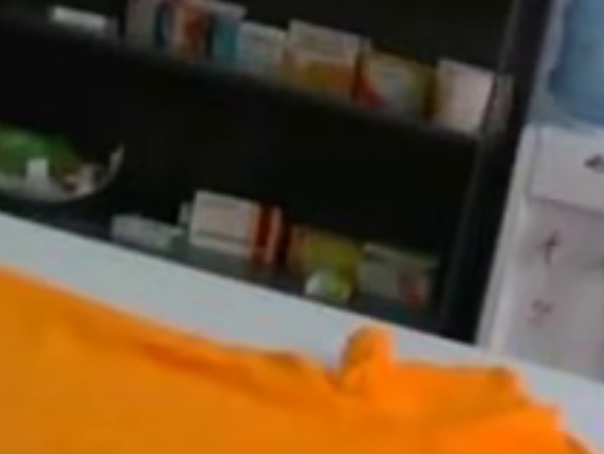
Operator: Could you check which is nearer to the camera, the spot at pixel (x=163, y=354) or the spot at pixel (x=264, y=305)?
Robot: the spot at pixel (x=163, y=354)
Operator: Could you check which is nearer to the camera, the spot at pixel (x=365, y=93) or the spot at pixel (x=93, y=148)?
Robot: the spot at pixel (x=365, y=93)
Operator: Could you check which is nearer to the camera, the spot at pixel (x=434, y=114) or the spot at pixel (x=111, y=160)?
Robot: the spot at pixel (x=434, y=114)
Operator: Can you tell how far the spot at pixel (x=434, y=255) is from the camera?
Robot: about 6.4 feet
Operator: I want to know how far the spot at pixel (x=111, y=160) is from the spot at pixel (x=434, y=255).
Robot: about 2.4 feet
